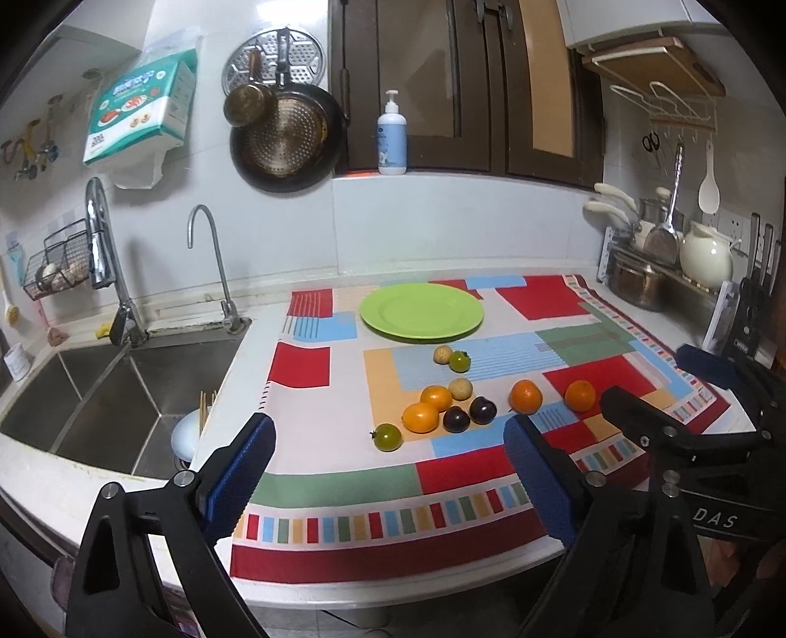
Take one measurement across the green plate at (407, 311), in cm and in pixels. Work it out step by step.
True size ~ 21.8 cm
Edges: (359, 311), (483, 311)
Apparent size = 483 - 359 = 124 px
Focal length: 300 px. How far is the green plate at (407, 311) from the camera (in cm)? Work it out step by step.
Depth = focal length * true size / apparent size = 300 * 21.8 / 124 = 52.7 cm
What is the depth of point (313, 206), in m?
0.55
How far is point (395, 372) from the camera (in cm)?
40.2
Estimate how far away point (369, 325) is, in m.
0.51
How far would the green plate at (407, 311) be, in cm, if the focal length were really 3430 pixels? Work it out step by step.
Depth = focal length * true size / apparent size = 3430 * 21.8 / 124 = 603.0 cm
